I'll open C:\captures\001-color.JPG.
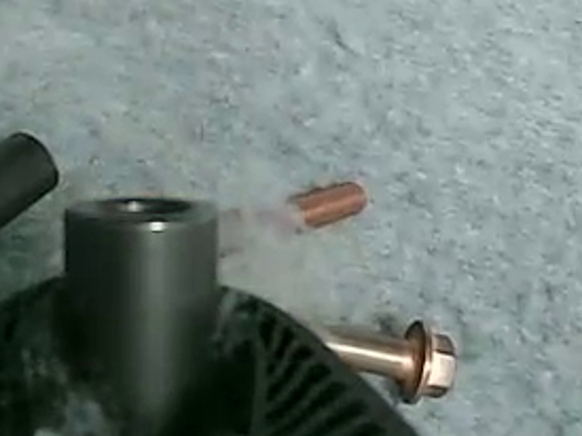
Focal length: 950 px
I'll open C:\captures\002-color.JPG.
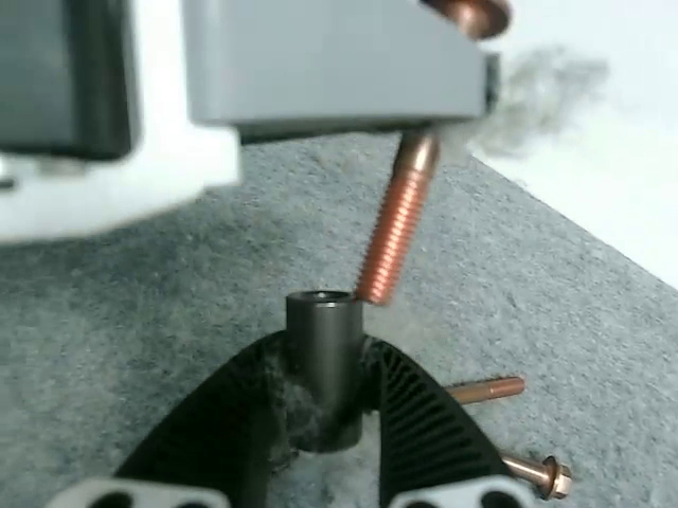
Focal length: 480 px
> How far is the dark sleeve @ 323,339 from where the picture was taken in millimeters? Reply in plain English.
110 mm from the camera.
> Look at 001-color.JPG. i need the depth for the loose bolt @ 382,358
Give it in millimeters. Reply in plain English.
243 mm from the camera.
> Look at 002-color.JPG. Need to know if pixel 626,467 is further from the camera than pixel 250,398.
yes
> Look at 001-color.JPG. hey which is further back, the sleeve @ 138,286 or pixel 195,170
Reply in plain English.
Pixel 195,170, by depth.
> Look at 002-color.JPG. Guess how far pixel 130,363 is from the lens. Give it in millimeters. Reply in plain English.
217 mm, roughly.
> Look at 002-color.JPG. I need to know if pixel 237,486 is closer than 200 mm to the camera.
yes
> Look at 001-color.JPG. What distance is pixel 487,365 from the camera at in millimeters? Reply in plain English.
The camera is 264 mm from pixel 487,365.
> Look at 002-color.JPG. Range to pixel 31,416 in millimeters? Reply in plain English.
It's about 187 mm away.
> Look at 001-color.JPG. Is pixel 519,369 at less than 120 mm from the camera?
no
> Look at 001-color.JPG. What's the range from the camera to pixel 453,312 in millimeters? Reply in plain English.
About 272 mm from the camera.
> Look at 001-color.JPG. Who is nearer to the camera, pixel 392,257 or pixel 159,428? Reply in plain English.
Pixel 159,428 is closest.
